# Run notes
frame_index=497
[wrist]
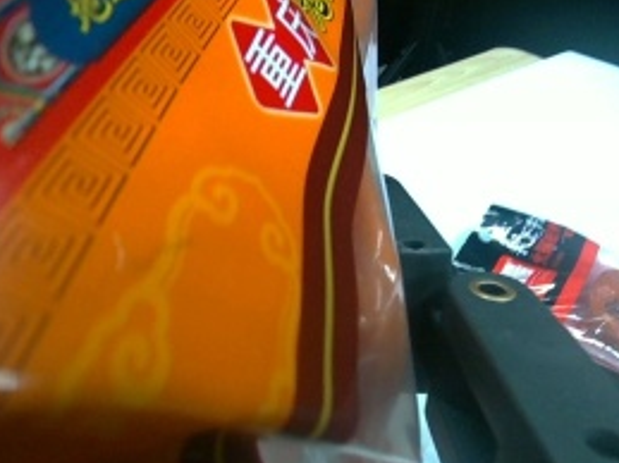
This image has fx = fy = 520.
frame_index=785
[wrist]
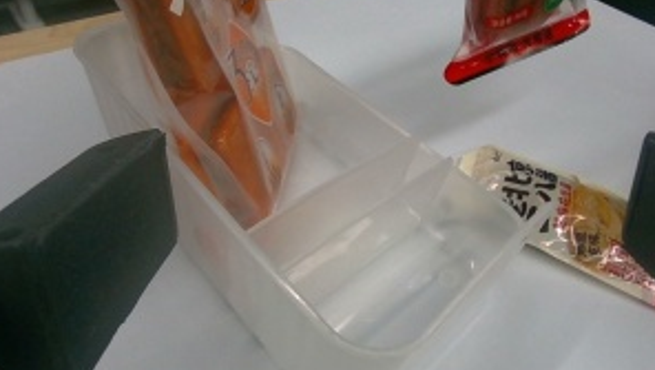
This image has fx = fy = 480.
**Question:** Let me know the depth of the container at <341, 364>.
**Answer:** approx. 16.5 centimetres

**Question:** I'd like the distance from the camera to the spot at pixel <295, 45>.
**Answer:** approx. 44.8 centimetres

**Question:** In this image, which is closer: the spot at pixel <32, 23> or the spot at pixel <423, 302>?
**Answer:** the spot at pixel <423, 302>

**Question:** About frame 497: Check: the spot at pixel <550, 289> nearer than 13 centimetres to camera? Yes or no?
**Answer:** no

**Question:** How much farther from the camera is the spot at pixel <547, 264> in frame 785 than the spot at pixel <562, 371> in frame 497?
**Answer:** 23.2 centimetres

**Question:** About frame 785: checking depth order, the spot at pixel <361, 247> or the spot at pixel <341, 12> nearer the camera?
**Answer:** the spot at pixel <361, 247>

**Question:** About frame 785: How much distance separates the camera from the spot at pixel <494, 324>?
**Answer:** approx. 26.6 centimetres

